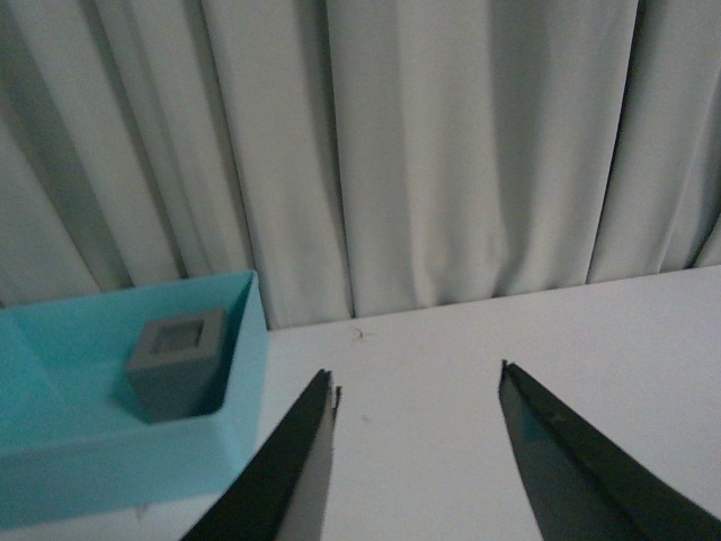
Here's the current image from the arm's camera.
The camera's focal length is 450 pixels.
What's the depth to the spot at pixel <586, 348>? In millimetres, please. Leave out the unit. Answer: 517
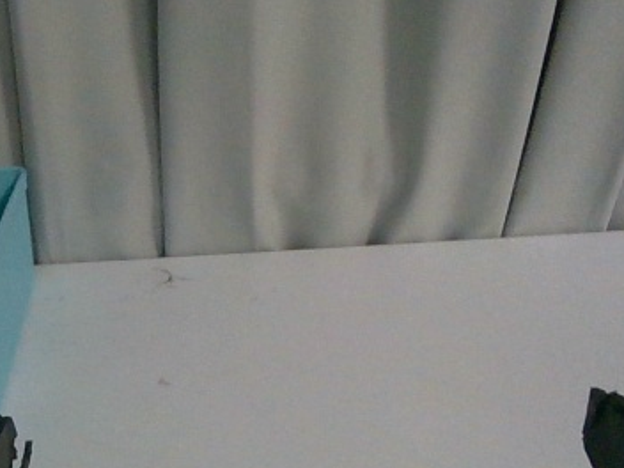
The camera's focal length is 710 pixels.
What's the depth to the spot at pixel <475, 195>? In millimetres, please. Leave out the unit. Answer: 677
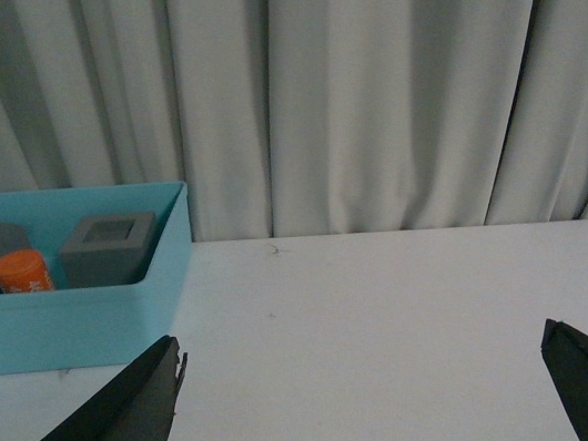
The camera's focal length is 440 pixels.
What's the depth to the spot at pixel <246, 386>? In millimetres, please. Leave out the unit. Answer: 423
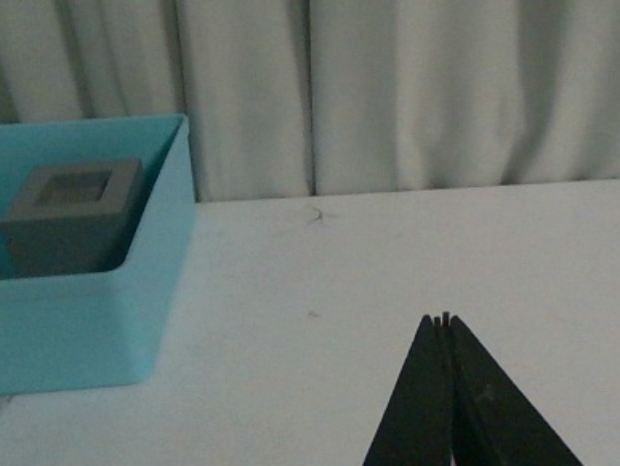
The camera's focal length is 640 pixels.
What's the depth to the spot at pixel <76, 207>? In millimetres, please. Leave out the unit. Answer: 503
